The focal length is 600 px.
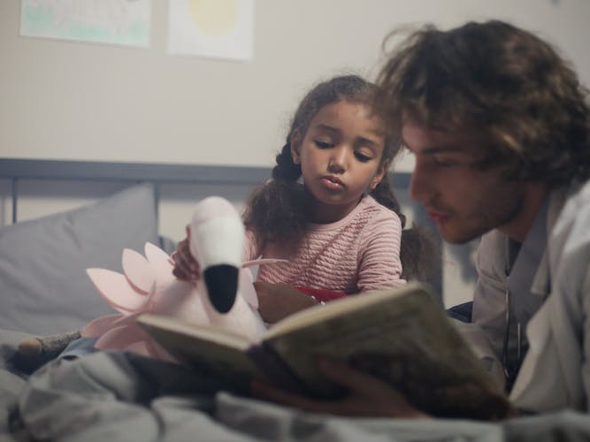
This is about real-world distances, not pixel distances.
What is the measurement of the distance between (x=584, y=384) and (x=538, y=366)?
0.05 meters

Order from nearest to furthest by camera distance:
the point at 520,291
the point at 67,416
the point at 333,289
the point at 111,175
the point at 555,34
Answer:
the point at 67,416 < the point at 520,291 < the point at 333,289 < the point at 111,175 < the point at 555,34

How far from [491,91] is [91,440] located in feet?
2.02

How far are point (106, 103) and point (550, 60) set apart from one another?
120cm

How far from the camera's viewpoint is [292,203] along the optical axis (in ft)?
4.41

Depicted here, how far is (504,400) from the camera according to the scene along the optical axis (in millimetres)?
677

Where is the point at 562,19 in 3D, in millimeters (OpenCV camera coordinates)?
(924, -696, 2060)

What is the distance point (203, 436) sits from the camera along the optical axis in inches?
21.8

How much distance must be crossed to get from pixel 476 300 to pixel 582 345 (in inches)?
15.6

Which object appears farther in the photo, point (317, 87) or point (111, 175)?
point (111, 175)

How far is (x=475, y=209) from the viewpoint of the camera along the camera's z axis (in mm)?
830

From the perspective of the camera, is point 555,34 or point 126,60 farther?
point 555,34

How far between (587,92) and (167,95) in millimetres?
1136

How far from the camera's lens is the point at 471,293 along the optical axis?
1.99 m

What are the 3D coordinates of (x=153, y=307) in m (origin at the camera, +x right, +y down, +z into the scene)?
(-0.20, 0.12, 0.86)

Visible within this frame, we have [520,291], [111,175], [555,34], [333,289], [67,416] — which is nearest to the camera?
[67,416]

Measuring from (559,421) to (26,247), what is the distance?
1225 mm

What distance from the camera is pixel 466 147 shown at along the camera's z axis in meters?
0.80

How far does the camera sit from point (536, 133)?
2.53 feet

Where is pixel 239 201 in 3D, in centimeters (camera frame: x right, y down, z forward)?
(-16, -6, 174)

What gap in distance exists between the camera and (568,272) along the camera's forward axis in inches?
27.7

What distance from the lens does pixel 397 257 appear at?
1.23 m

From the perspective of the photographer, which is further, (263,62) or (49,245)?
(263,62)
